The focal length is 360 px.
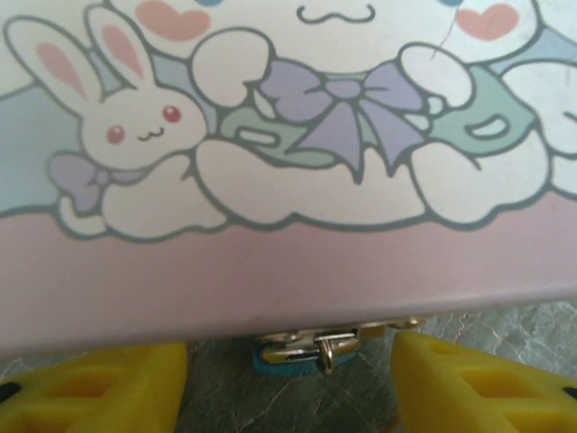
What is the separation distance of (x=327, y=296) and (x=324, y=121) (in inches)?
0.90

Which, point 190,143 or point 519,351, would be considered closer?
point 190,143

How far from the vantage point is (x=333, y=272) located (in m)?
0.043

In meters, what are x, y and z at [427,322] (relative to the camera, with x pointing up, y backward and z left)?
(-0.033, -0.111, -0.045)

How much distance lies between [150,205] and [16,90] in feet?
0.077

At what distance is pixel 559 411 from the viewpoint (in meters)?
0.057

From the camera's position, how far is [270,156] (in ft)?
0.149

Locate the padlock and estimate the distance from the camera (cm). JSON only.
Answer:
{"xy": [278, 359], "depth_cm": 7.8}

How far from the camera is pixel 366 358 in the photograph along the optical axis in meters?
0.105

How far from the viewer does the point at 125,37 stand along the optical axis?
0.047 metres

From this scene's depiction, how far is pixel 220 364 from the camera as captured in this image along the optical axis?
102mm

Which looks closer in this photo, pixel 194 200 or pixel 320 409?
pixel 194 200

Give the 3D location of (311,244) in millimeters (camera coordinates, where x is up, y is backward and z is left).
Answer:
(-3, -44, -3)

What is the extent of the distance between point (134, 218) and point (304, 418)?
0.083 m

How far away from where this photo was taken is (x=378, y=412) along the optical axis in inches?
3.97

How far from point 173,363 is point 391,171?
0.069 m

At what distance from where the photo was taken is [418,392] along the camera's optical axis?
0.077 meters
